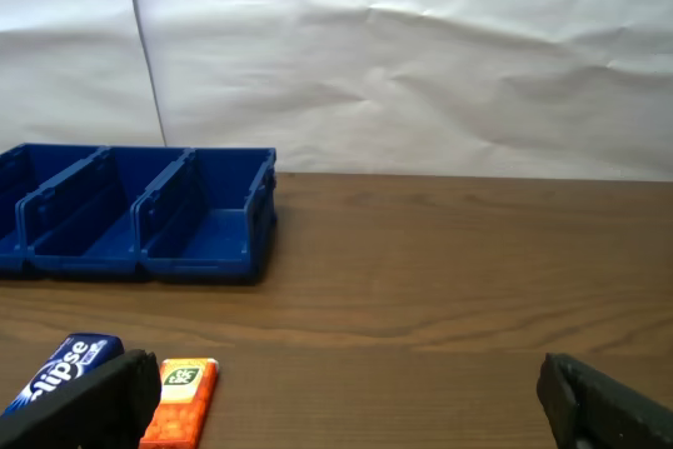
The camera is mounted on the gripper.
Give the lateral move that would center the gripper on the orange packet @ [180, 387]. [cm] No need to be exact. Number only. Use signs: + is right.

-11

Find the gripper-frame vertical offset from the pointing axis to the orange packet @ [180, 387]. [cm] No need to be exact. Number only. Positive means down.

14

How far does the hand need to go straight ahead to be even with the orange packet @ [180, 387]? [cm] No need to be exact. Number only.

11

